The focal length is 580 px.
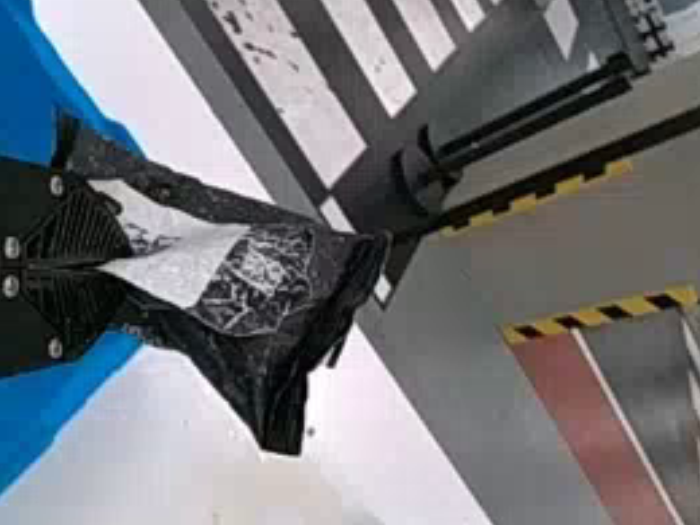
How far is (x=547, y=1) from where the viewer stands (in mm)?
6273

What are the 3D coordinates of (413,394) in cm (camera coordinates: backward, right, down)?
(-207.0, 21.9, 46.6)

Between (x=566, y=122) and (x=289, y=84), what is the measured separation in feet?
4.340

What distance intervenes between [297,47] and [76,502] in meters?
2.058

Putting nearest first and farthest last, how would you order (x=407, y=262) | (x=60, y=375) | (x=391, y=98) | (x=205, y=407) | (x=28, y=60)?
(x=60, y=375) < (x=28, y=60) < (x=205, y=407) < (x=407, y=262) < (x=391, y=98)

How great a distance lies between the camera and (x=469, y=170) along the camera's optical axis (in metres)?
2.853

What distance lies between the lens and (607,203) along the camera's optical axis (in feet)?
7.548

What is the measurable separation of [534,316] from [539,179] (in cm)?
122.5

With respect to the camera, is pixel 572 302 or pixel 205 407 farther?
pixel 572 302

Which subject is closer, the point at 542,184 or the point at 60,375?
the point at 60,375

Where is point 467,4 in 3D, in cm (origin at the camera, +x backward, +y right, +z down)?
(-406.5, 79.7, -177.9)

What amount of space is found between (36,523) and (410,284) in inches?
78.88

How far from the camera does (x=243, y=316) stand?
0.165 m

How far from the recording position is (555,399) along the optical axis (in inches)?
122.27

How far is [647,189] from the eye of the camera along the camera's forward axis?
2.223m

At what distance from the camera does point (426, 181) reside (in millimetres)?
2562

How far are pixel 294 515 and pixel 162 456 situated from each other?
0.138 metres

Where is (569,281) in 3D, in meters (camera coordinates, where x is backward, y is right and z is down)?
(-2.508, 0.915, 0.080)

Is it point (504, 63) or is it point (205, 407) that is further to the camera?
point (504, 63)

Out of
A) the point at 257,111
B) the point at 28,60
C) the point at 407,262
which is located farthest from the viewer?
the point at 407,262

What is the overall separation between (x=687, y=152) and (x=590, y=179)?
321mm

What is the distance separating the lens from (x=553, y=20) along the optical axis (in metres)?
6.445

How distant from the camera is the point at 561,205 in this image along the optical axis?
7.810 feet
